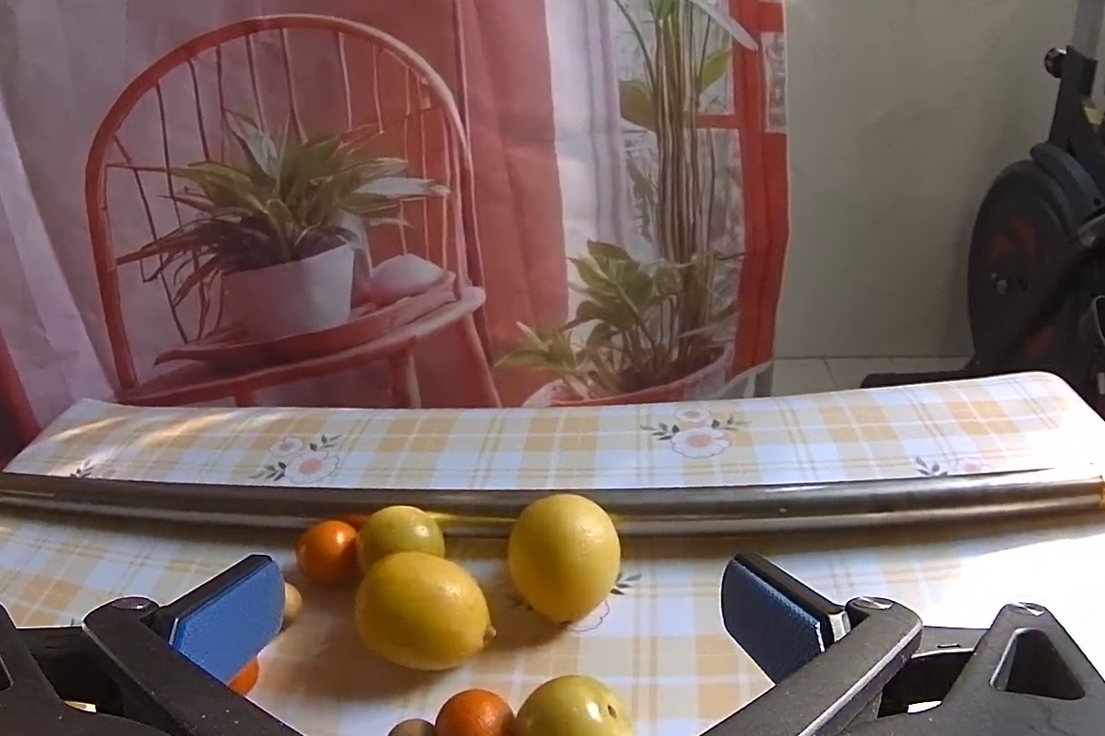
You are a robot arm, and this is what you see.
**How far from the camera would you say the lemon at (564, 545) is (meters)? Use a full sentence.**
The camera is separated from the lemon at (564, 545) by 0.322 meters.

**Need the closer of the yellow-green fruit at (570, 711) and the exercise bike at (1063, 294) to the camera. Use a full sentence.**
Looking at the yellow-green fruit at (570, 711) and the exercise bike at (1063, 294), what sits nearer the lens is the yellow-green fruit.

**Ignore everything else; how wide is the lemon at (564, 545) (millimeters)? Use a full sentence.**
The real-world width of the lemon at (564, 545) is close to 56 millimeters.

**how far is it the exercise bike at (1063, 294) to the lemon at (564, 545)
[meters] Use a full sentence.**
In the real scene, the exercise bike at (1063, 294) and the lemon at (564, 545) are separated by 1.022 meters, point to point.

